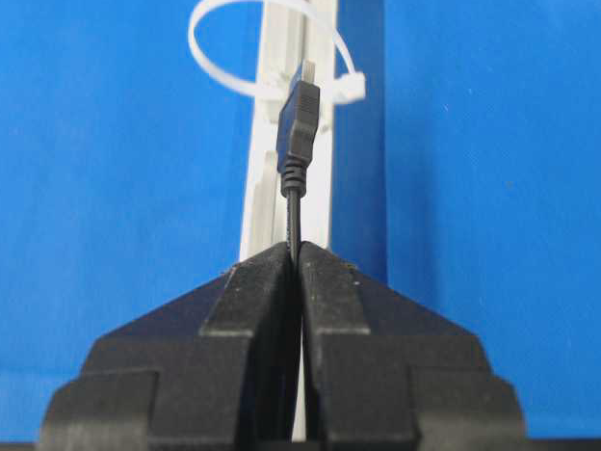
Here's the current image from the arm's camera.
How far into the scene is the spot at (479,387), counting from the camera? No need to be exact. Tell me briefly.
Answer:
Around 7 cm.
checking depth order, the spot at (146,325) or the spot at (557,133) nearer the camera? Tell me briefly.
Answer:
The spot at (146,325) is the nearer one.
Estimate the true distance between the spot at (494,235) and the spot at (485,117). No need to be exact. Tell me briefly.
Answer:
It's about 5 cm.
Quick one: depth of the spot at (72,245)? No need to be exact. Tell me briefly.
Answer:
Estimated at 23 cm.
